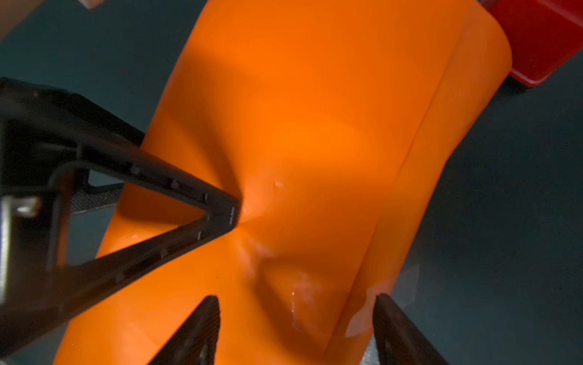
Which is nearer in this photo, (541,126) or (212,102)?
(212,102)

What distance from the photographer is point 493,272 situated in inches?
6.58

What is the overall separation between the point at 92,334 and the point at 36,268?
3.33 inches

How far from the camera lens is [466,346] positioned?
0.169 meters

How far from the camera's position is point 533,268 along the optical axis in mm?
164

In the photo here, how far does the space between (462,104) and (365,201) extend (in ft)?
0.195

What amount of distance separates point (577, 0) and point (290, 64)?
139 mm

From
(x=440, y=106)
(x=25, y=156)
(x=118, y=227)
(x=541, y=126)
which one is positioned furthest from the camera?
(x=541, y=126)

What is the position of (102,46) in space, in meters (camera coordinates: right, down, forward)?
(-0.178, -0.120, 0.224)

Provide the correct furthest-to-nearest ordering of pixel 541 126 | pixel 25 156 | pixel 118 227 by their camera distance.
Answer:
pixel 541 126
pixel 118 227
pixel 25 156

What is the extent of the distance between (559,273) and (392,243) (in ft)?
0.473

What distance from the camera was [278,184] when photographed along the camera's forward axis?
112 millimetres

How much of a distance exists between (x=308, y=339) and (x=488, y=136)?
0.172m

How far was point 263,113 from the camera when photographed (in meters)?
0.111

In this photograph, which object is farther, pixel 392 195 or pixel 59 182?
pixel 392 195

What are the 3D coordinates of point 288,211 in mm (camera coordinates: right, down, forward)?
(-1, 12, 112)

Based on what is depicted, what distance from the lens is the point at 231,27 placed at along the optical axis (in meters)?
0.114

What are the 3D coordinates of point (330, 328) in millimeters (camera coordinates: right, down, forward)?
(17, 59, 109)

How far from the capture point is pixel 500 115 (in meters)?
0.168

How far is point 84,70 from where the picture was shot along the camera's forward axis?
0.743ft

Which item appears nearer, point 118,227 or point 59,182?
point 59,182

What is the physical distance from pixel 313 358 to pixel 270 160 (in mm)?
84

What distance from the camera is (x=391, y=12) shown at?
103 millimetres
